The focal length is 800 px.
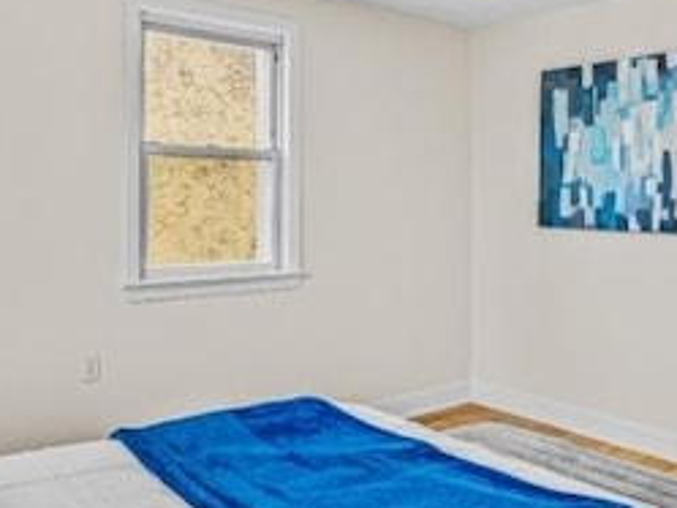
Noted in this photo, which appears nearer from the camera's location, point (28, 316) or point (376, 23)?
point (28, 316)

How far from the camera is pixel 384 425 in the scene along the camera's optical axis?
8.99 ft

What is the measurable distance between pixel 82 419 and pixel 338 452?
5.44 feet

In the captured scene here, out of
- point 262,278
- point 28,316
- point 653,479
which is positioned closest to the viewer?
point 653,479

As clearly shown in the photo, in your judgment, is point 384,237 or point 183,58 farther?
point 384,237

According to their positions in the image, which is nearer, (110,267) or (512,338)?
(110,267)

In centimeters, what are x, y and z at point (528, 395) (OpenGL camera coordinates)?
(115, -84, -478)

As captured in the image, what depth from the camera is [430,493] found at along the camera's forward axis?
208cm

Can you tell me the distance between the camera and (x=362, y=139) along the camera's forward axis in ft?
14.8

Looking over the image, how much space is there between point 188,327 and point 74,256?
0.66m

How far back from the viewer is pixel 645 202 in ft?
13.2

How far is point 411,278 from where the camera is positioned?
4.85 m

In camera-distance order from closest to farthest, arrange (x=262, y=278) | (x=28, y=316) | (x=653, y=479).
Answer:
(x=653, y=479) < (x=28, y=316) < (x=262, y=278)

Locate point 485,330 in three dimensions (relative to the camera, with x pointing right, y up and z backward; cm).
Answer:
(95, -47, -509)

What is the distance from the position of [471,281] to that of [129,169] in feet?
7.81

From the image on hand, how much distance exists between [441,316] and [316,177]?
129 cm

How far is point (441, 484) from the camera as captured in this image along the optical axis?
213cm

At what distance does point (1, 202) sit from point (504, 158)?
286cm

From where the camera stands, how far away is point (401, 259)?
4.78 m

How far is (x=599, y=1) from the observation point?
420cm

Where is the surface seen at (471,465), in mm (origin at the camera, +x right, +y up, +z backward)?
(383, -592, -2283)

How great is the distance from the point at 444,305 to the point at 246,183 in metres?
1.57

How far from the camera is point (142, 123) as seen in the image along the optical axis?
3.80 metres
